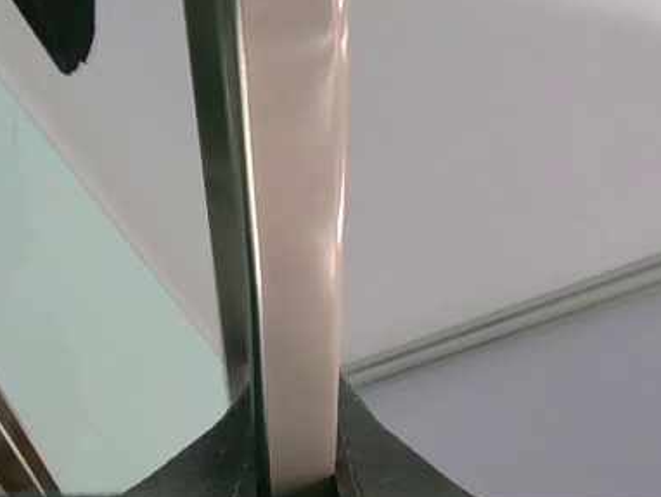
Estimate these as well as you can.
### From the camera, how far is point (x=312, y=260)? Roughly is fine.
0.08 metres

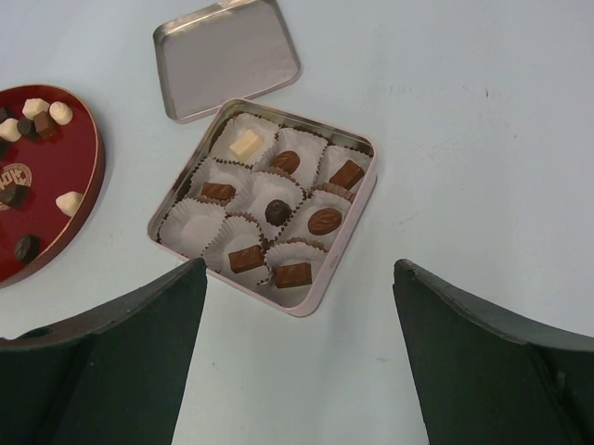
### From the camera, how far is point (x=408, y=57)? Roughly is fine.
0.44 metres

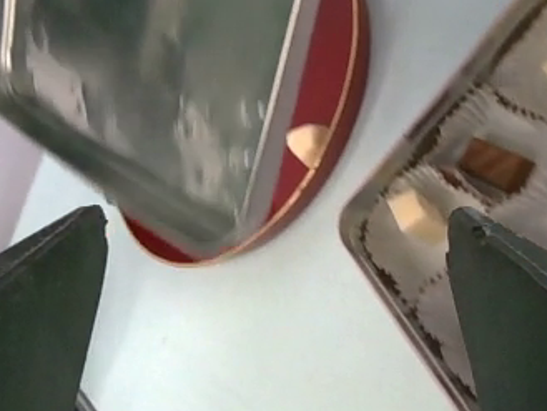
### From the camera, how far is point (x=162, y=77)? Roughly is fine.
0.22 metres

